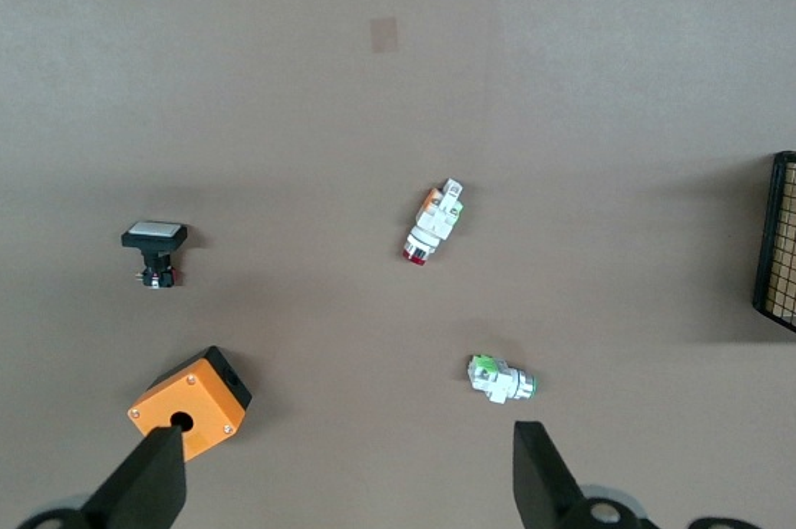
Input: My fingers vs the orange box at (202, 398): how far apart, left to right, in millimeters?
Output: left: 158 millimeters
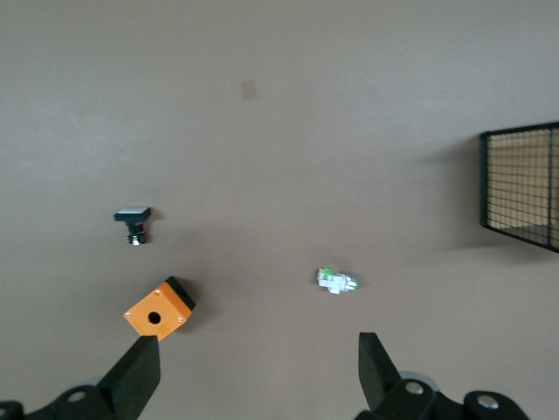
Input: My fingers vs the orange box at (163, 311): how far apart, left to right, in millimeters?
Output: left: 180 millimeters
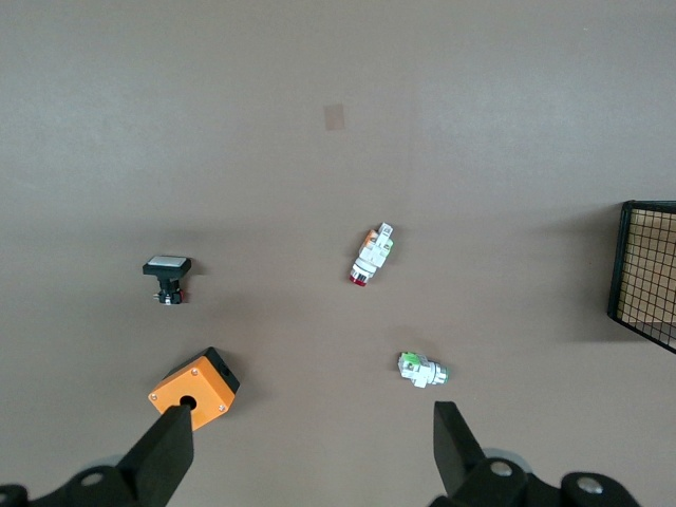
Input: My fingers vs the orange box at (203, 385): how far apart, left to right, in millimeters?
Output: left: 161 millimeters
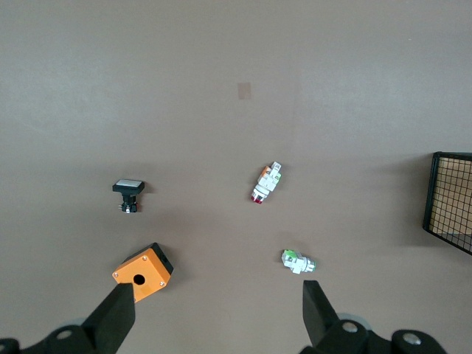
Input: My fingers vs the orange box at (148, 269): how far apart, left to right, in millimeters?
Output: left: 154 millimeters
